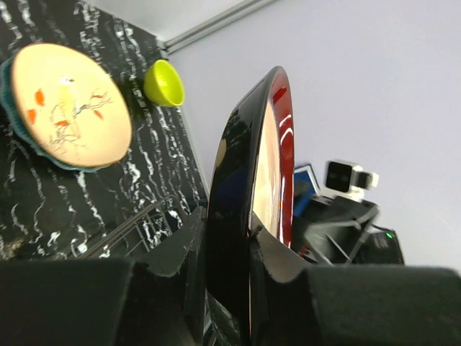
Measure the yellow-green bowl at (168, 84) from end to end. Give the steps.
True size ≈ 10.9 cm
Edge pixels: (163, 60), (163, 105)
Size in the image = 105 − 60 = 45 px
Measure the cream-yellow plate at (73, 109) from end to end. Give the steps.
True size ≈ 19.2 cm
Edge pixels: (39, 43), (100, 165)
Size in the image = √((100 − 39)² + (165 − 43)²) = 136 px
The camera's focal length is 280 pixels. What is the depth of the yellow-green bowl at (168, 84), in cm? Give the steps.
Depth = focal length × true size / size in the image = 280 × 10.9 / 45 = 67.8 cm
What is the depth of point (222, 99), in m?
0.84
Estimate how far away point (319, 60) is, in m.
0.73
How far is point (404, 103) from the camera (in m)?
0.69
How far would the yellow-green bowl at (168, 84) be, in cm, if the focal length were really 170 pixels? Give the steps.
Depth = focal length × true size / size in the image = 170 × 10.9 / 45 = 41.2 cm
